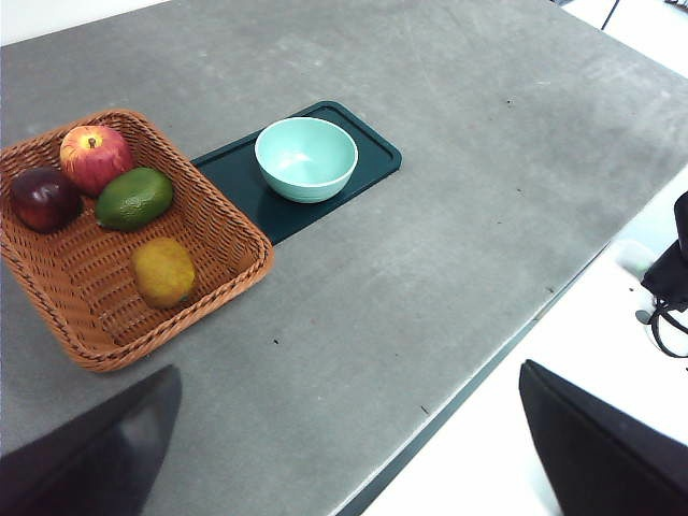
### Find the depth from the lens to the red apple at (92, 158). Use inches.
~19.8 in

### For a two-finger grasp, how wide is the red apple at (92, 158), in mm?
~70 mm

